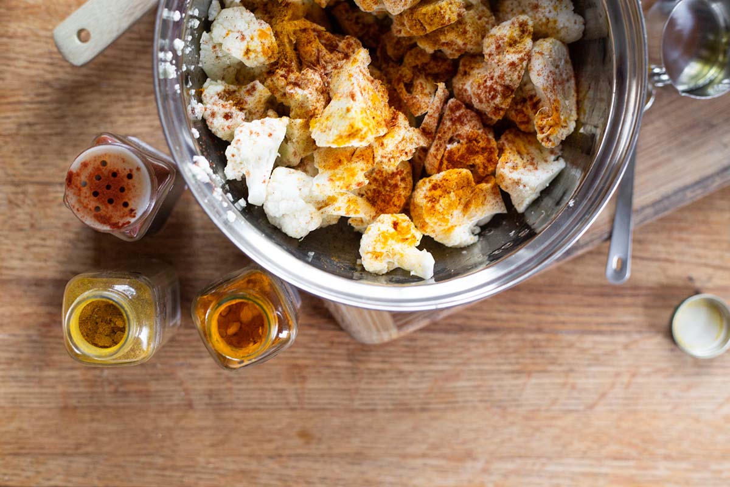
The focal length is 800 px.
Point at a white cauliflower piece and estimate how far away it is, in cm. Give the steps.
Position in the image: (553, 91)
Edge pixels: (550, 39), (557, 145)
Size in the image = √((557 − 550)² + (145 − 39)²) = 106 px
Real size ≈ 5.5 cm
Depth = focal length × real size / size in the image = 800 × 5.5 / 106 = 41.5 cm
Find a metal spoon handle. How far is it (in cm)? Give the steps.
Position in the image: (622, 229)
Edge pixels: (616, 283), (634, 150)
Size in the image = √((634 − 616)² + (283 − 150)²) = 134 px
Real size ≈ 8.2 cm
Depth = focal length × real size / size in the image = 800 × 8.2 / 134 = 49.0 cm
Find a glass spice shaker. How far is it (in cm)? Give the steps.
Position in the image: (121, 187)
Edge pixels: (66, 178), (179, 196)
Size in the image = √((179 − 66)² + (196 − 178)²) = 114 px
Real size ≈ 6.2 cm
Depth = focal length × real size / size in the image = 800 × 6.2 / 114 = 43.5 cm
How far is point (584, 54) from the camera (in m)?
0.42
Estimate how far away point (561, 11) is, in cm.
41.9
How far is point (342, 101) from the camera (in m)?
0.40
